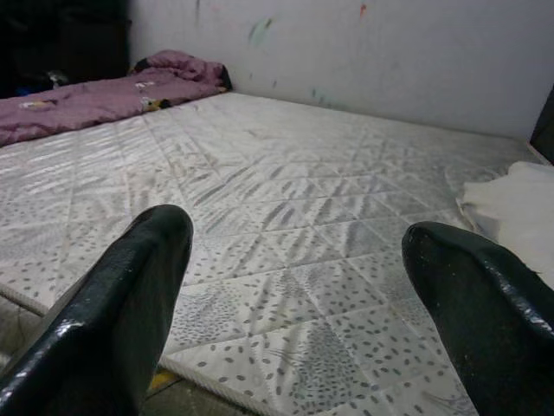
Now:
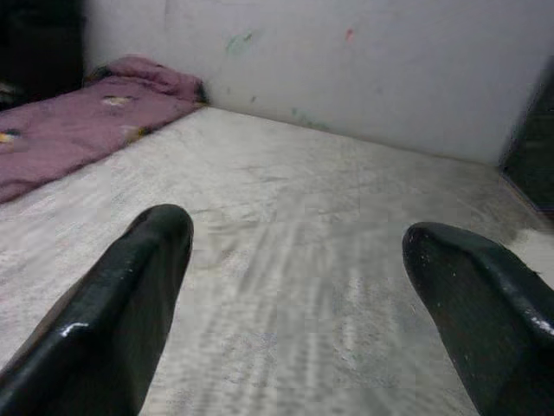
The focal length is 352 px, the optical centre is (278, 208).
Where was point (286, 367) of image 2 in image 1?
[216, 252]
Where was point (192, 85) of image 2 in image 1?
[216, 70]
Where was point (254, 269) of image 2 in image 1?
[220, 191]
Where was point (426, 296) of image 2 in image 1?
on the gripper
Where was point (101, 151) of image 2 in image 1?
[120, 113]
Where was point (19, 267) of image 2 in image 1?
[18, 176]
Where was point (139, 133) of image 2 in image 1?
[159, 105]
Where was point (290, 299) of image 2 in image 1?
[244, 211]
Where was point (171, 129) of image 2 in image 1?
[191, 105]
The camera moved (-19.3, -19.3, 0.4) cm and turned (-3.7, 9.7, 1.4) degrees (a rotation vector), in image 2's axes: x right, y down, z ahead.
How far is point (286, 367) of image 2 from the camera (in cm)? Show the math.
Same point in image 1: (216, 252)
Lens distortion: small
Corrected for the turn = (216, 252) rotated by (3.7, -9.7, -1.4) degrees = (154, 233)
Shift in y = 233 - 367 = -134 px
Pixels from centre = 233 - 208 = 25 px
Depth = (focal length * move down - pixels from centre * move ahead) / shift = (352 * (-19.3) - 25 * 0.4) / (-134) = (-6793.6 - 10) / (-134) = -6803.6 / (-134) = 50.8 cm
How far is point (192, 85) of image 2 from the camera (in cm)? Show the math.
Same point in image 1: (216, 70)
Lens distortion: small
Corrected for the turn = (216, 70) rotated by (3.7, -9.7, -1.4) degrees = (145, 38)
Shift in x = 145 - 192 = -47 px
Pixels from centre = 145 - 278 = -133 px
Depth = (focal length * move right - pixels from centre * move ahead) / shift = (352 * (-19.3) - (-133) * 0.4) / (-47) = (-6793.6 - (-53.2)) / (-47) = -6740.4 / (-47) = 143.4 cm
